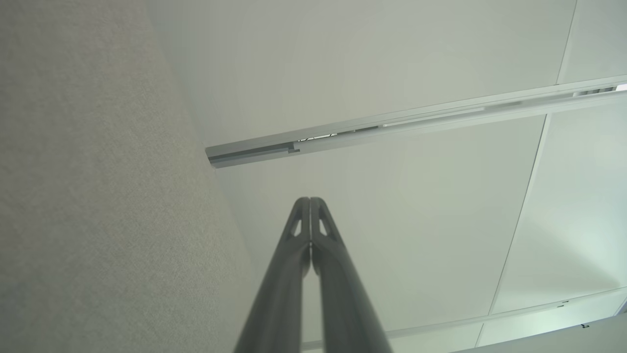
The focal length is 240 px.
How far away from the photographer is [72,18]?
0.172 meters

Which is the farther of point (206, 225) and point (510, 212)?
point (510, 212)

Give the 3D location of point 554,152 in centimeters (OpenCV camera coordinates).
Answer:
(76.1, -11.3, 73.3)

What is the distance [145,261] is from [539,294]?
5.018 ft

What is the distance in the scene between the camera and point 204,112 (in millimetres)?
617

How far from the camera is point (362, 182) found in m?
0.761

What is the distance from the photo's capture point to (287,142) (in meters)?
0.689

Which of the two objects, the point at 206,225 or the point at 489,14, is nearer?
the point at 206,225

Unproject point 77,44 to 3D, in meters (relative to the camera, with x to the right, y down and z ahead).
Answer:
(-0.183, -0.110, 0.173)

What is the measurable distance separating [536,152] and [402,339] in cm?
98.8

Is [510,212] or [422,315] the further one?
[422,315]

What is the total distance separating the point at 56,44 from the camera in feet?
0.508

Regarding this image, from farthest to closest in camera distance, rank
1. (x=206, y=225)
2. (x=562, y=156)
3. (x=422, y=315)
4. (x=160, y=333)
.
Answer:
(x=422, y=315)
(x=562, y=156)
(x=206, y=225)
(x=160, y=333)

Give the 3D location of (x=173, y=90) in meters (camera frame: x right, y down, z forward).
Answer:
(-0.189, -0.129, 0.315)

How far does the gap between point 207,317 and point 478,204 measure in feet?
2.900

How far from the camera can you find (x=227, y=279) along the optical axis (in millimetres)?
358

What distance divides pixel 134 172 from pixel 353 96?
21.21 inches

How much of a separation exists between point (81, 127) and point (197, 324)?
8.64 inches

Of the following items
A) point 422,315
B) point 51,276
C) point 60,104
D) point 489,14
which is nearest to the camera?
point 51,276

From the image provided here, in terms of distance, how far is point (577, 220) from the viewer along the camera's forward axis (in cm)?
87.1

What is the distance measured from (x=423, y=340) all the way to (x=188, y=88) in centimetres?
144.5

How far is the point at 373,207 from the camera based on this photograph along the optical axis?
0.808 meters

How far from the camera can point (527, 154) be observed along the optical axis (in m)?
0.739
